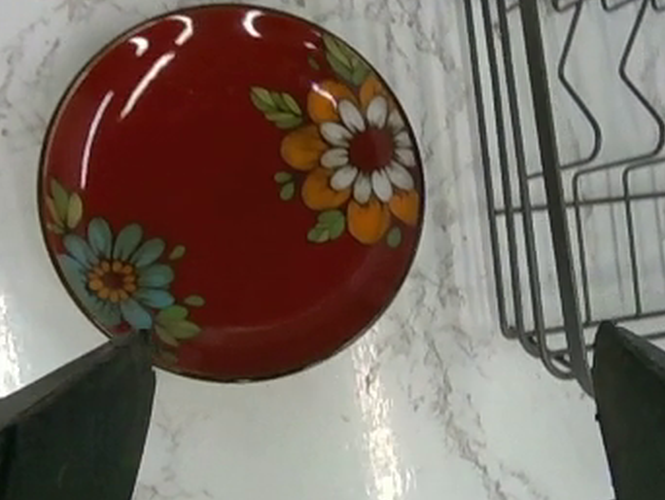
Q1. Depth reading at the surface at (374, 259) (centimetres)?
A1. 33.8 cm

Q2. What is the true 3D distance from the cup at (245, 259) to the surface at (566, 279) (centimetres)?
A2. Not found

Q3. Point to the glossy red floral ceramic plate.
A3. (234, 189)

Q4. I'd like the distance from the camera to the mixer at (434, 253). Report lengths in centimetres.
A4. No mixer in view

